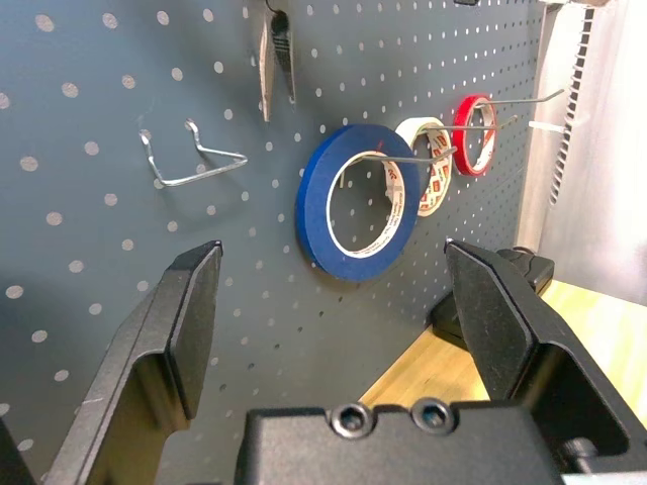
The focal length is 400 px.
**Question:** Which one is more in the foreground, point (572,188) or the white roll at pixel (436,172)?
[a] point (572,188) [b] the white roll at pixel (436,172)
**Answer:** [b] the white roll at pixel (436,172)

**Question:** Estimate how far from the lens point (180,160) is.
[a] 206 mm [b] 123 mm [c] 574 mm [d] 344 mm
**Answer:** [a] 206 mm

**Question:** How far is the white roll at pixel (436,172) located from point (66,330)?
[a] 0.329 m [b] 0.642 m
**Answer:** [a] 0.329 m

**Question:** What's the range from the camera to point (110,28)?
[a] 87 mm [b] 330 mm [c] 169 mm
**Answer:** [c] 169 mm

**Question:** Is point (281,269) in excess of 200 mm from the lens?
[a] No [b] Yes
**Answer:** [b] Yes

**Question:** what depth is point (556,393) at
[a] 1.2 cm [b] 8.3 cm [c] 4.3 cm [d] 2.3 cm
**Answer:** [b] 8.3 cm

